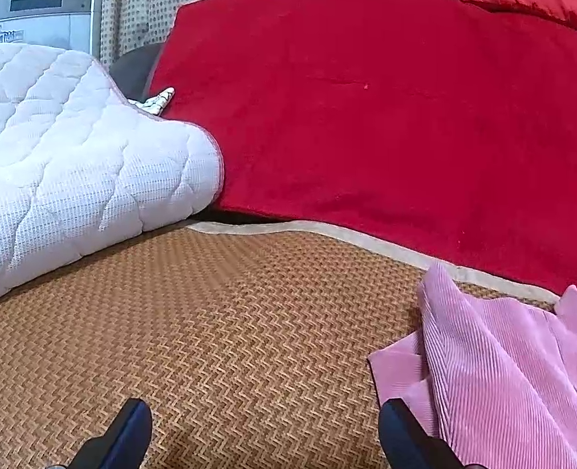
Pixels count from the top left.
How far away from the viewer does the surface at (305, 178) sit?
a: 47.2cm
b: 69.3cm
a: 47.2cm
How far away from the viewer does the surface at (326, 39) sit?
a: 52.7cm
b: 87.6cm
a: 52.7cm
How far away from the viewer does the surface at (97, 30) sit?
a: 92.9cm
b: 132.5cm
a: 92.9cm
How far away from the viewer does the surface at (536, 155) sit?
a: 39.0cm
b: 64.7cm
a: 39.0cm
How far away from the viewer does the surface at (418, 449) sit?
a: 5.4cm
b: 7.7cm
b: 7.7cm
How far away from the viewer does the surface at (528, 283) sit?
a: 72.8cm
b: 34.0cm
b: 34.0cm
